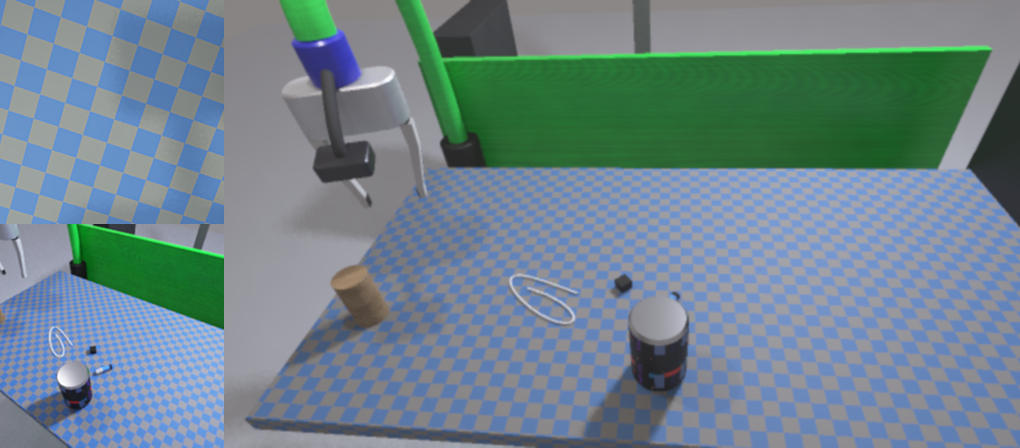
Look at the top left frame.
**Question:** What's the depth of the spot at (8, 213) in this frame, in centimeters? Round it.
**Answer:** 29

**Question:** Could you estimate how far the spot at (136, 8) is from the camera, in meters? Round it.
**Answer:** 0.26

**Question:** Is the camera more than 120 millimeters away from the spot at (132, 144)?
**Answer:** yes

